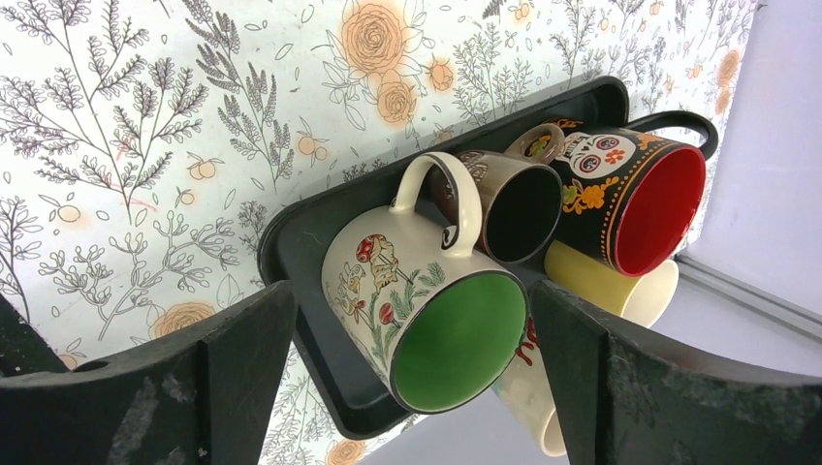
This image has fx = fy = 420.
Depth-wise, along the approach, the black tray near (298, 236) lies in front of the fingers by 10 cm.
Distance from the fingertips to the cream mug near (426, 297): 7 cm.
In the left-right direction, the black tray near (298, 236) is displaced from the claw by 8 cm to the left.
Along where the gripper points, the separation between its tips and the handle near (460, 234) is 7 cm.
